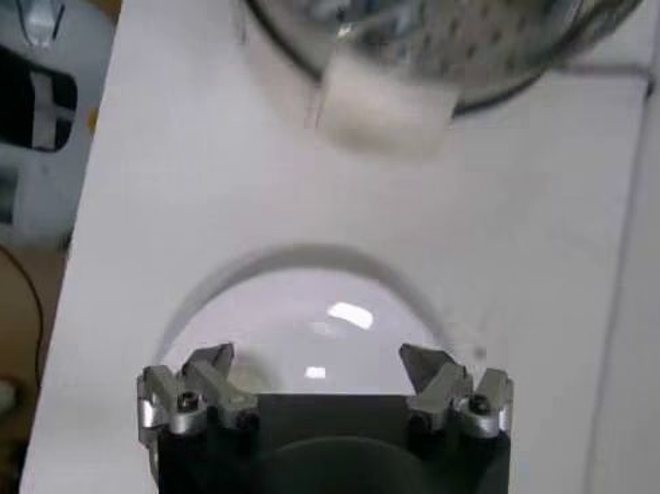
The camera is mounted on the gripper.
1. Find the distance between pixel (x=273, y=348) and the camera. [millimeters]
From the lens, pixel (x=273, y=348) is about 449 mm away.
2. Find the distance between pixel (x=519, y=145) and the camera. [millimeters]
From the lens, pixel (x=519, y=145) is about 506 mm away.
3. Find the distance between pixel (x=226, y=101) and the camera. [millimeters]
From the lens, pixel (x=226, y=101) is about 454 mm away.
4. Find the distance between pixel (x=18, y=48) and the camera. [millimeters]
From the lens, pixel (x=18, y=48) is about 895 mm away.
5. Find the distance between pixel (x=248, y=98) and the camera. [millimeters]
From the lens, pixel (x=248, y=98) is about 457 mm away.
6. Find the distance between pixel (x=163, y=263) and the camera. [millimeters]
From the lens, pixel (x=163, y=263) is about 437 mm away.
